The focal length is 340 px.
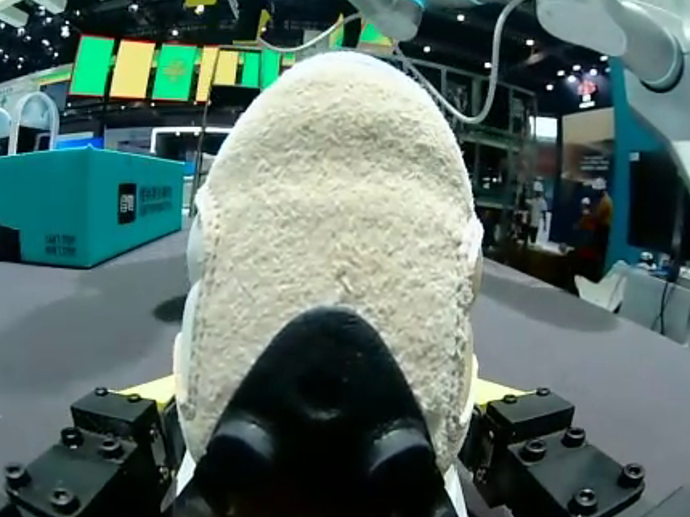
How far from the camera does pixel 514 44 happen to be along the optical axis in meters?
4.08

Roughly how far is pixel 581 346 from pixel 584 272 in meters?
3.48

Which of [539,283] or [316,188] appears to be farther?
[539,283]

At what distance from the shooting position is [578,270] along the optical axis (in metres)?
2.90

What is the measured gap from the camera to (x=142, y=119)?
176.16 inches

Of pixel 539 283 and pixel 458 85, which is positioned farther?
pixel 458 85

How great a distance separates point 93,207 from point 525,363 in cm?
44.6

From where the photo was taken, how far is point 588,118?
340.7cm

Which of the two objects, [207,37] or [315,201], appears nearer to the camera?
[315,201]

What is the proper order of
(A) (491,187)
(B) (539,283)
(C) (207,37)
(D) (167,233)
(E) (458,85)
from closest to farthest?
(B) (539,283), (D) (167,233), (E) (458,85), (A) (491,187), (C) (207,37)

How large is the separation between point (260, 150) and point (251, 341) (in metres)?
0.04

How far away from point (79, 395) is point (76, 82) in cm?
665.5

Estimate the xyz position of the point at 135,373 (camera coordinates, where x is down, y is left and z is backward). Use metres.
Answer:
(0.061, 0.111, -0.148)

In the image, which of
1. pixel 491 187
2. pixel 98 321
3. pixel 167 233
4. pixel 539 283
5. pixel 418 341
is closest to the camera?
pixel 418 341

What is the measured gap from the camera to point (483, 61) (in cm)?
466.2

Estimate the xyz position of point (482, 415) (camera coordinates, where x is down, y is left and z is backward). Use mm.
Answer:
(40, -35, -75)

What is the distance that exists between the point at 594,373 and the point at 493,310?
13.7cm

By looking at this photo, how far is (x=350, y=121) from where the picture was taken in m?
0.07

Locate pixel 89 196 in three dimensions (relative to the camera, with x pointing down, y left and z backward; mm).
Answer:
(-69, 288, -299)

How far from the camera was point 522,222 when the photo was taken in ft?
9.07

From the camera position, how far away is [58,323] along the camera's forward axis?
7.00 inches

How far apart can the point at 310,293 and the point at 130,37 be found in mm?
6714

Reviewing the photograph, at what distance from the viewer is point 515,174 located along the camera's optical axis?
2436 mm
